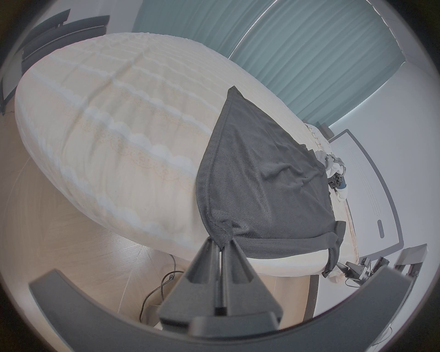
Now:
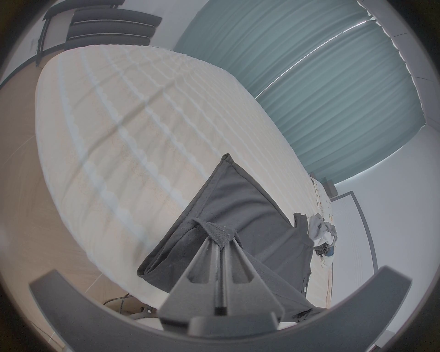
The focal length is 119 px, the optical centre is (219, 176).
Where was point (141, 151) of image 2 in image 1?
[141, 91]
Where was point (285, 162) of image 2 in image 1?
[276, 106]
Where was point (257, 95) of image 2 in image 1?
[229, 56]
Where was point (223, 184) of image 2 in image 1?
[229, 112]
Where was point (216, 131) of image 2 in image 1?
[204, 77]
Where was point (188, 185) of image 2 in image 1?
[197, 111]
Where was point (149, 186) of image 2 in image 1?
[159, 113]
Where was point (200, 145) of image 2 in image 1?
[195, 86]
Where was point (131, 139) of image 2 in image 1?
[128, 85]
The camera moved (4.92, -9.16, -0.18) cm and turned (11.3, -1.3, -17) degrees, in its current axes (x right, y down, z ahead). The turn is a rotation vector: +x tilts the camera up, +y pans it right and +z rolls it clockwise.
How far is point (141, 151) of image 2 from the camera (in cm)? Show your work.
In image 1: (141, 91)
Lens distortion: too large to triangulate
Depth by eye ≈ 17.1 cm
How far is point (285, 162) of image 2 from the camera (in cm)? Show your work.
In image 1: (276, 106)
Lens distortion: too large to triangulate
Depth by eye ≈ 68.6 cm
